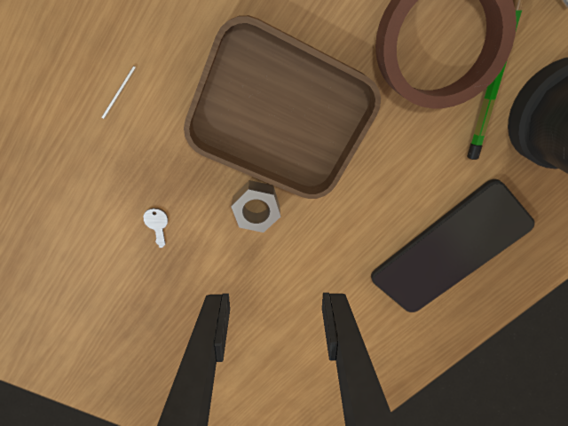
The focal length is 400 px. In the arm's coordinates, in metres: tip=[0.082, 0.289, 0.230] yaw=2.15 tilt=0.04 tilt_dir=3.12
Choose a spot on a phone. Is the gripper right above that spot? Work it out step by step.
Phone: at (453, 246)
Spot straight below the gripper: (270, 132)
Gap right in the picture ~ 0.178 m
Gap up in the picture ~ -0.114 m
Picture right, in the arm's axes = (cos(yaw), sin(yaw)) = (cos(2.15), sin(2.15)) = (-0.547, 0.837)
Picture up, in the arm's axes = (-sin(yaw), cos(yaw)) = (-0.837, -0.547)
Move = gap right * picture right + gap up * picture up = 0.178 * (-0.547, 0.837) + (-0.114) * (-0.837, -0.547) = (-0.002, 0.211) m
Goal = tip + move = (0.082, 0.289) + (-0.002, 0.211) = (0.080, 0.500) m
Length of the move = sqrt((-0.002)**2 + 0.211**2) = 0.211 m
Lined up (within 0.02 m)? 0.211 >= 0.02, so no
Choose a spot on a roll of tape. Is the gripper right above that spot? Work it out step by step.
Roll of tape: at (472, 79)
Spot straight below the gripper: (270, 132)
Gap right in the picture ~ 0.155 m
Gap up in the picture ~ 0.044 m
Picture right, in the arm's axes = (cos(yaw), sin(yaw)) = (cos(2.15), sin(2.15)) = (-0.547, 0.837)
Picture up, in the arm's axes = (-sin(yaw), cos(yaw)) = (-0.837, -0.547)
Move = gap right * picture right + gap up * picture up = 0.155 * (-0.547, 0.837) + 0.044 * (-0.837, -0.547) = (-0.122, 0.106) m
Goal = tip + move = (0.082, 0.289) + (-0.122, 0.106) = (-0.040, 0.395) m
Length of the move = sqrt((-0.122)**2 + 0.106**2) = 0.162 m
Lined up (within 0.02 m)? 0.162 >= 0.02, so no
